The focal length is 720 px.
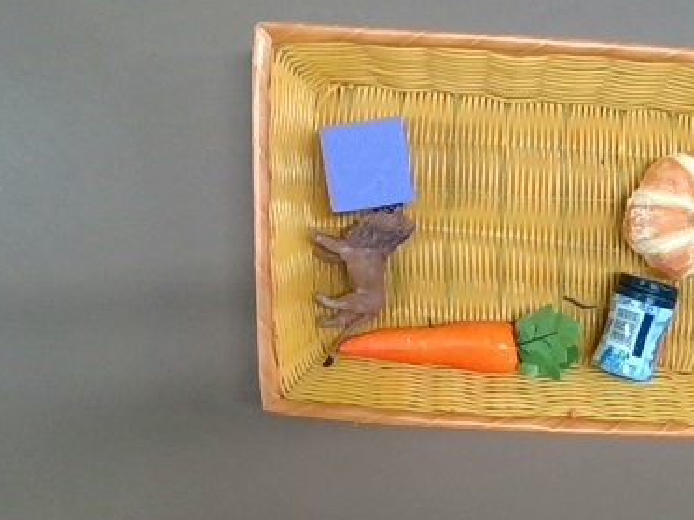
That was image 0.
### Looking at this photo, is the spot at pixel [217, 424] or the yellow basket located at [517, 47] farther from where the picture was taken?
the spot at pixel [217, 424]

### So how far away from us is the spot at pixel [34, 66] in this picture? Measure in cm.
roughly 60.9 cm

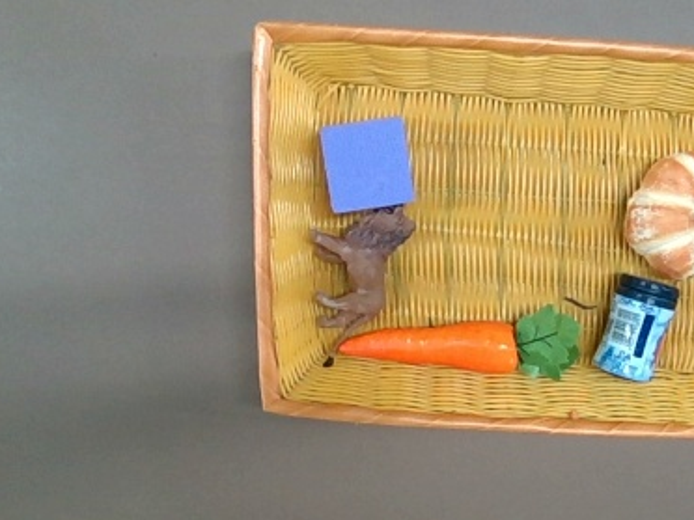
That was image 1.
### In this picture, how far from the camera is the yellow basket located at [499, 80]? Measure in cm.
roughly 53.5 cm

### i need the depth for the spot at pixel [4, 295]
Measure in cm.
roughly 62.4 cm

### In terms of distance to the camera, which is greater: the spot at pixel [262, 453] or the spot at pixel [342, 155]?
the spot at pixel [262, 453]

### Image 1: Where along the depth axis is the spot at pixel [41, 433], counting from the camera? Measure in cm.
roughly 63.1 cm

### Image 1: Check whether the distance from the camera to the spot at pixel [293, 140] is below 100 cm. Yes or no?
yes

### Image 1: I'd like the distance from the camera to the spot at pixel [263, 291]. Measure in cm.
roughly 53.3 cm

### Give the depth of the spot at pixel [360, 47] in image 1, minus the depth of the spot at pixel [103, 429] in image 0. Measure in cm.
-11.1 cm

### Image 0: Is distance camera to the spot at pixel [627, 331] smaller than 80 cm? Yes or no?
yes

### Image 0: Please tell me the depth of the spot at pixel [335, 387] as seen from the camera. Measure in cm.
roughly 56.2 cm

